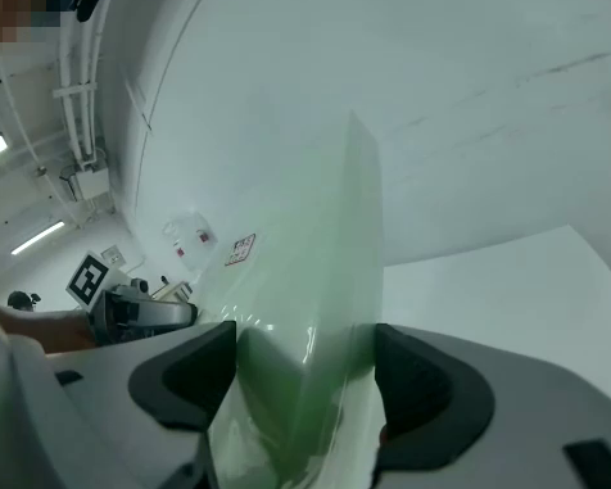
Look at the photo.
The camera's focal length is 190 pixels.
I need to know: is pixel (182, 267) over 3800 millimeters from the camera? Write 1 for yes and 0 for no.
0
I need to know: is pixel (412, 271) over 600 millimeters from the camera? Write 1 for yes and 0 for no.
0
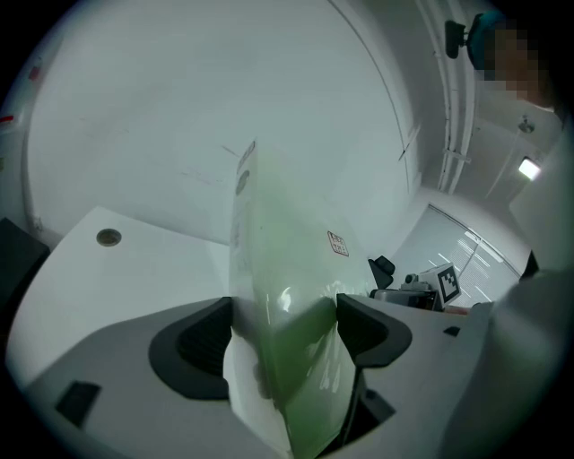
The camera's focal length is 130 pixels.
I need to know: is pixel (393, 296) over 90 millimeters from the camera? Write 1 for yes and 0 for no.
1
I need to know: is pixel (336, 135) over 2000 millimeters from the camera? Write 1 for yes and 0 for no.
0
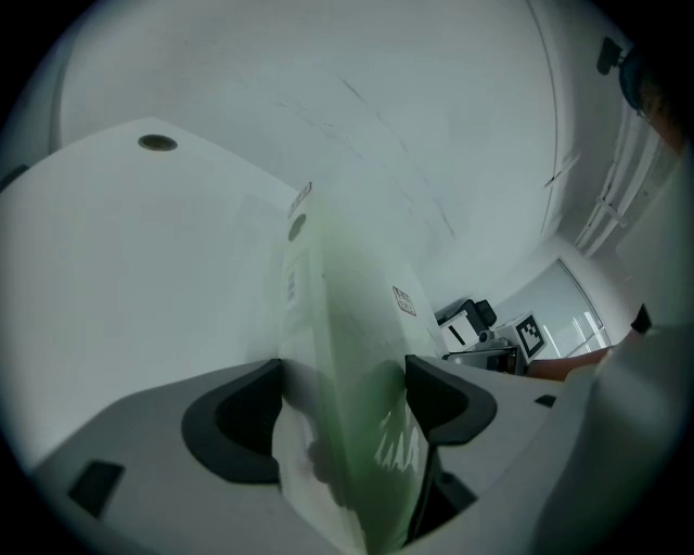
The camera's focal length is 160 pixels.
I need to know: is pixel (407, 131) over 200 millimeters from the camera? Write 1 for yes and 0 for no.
1
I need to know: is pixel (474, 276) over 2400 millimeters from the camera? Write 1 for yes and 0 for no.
0
